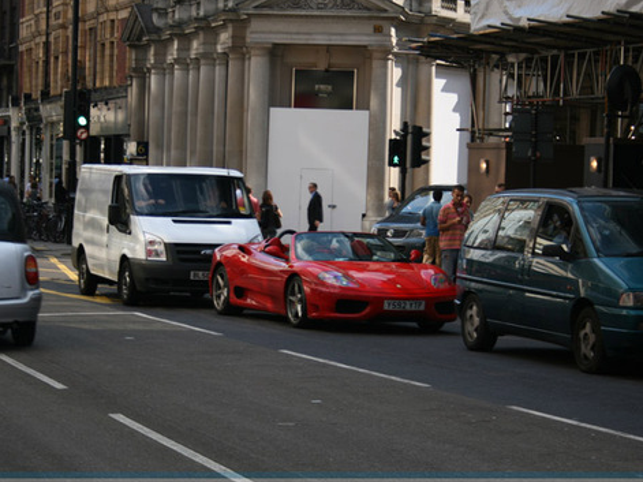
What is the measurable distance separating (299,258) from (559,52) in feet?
38.1

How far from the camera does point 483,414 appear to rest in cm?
1102

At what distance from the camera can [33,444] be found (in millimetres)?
9338

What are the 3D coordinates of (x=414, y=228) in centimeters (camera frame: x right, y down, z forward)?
(181, -24, 2817)

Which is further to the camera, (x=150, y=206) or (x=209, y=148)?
(x=209, y=148)

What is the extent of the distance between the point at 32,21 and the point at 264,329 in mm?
59047

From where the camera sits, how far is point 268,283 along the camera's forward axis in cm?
1954

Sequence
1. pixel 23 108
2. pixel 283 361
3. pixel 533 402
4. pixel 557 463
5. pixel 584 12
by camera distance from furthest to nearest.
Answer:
pixel 23 108 → pixel 584 12 → pixel 283 361 → pixel 533 402 → pixel 557 463

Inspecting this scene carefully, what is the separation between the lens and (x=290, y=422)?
407 inches

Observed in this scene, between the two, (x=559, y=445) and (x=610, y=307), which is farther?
(x=610, y=307)

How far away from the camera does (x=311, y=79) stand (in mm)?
45381

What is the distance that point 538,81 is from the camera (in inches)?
1201

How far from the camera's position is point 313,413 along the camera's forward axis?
35.6ft

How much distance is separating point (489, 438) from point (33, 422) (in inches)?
126

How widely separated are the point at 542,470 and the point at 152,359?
6.48m

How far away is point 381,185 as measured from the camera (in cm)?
4332

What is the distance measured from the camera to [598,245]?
14.2 metres

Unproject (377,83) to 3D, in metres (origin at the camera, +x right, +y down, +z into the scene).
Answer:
(1.70, -4.76, 43.74)

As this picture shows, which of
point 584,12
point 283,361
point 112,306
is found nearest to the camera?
point 283,361

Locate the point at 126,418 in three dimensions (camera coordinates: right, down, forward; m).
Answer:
(-1.41, 1.28, 10.45)

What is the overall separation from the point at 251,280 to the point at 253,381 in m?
7.21

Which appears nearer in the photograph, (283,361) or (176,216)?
(283,361)

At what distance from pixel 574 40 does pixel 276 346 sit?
44.6ft
